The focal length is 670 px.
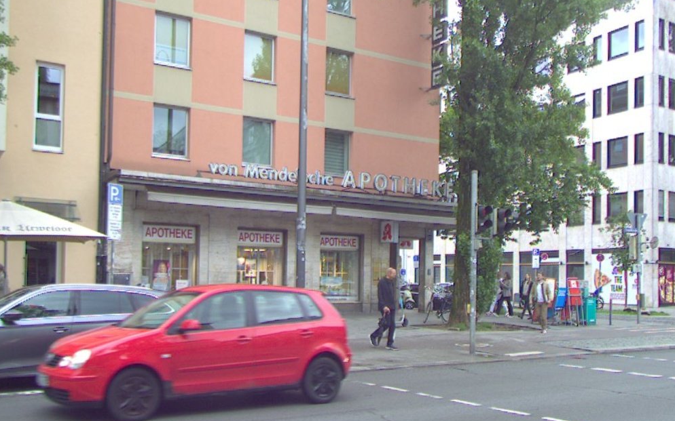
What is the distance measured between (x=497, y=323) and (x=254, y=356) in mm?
15219

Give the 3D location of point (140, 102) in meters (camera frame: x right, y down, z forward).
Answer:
(-6.19, -3.25, 20.76)

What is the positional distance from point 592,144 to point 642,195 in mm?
5475

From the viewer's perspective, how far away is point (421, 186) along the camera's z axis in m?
24.8

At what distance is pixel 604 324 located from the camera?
22110 millimetres

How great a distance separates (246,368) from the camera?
25.1ft

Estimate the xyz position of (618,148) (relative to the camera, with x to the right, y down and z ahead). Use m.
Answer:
(18.72, -3.90, 47.14)

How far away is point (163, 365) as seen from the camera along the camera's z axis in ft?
23.2

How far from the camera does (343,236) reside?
25300 mm

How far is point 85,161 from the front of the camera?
779 inches

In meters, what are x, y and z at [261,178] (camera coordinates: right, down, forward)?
(-2.44, -0.96, 21.10)

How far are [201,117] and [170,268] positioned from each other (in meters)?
4.95

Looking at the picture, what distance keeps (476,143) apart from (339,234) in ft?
22.8

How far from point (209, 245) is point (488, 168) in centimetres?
921

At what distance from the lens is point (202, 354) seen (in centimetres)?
734

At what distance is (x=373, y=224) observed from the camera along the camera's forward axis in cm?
2562

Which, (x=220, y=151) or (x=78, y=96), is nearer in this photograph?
(x=78, y=96)

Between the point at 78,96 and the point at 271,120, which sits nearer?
the point at 78,96

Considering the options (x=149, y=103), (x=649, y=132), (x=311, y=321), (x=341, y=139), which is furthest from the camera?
(x=649, y=132)

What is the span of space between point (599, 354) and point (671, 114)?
112 ft

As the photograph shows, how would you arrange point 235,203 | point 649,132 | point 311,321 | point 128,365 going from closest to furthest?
point 128,365 → point 311,321 → point 235,203 → point 649,132

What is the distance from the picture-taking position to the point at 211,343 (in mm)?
7435

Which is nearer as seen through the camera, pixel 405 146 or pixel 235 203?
pixel 235 203
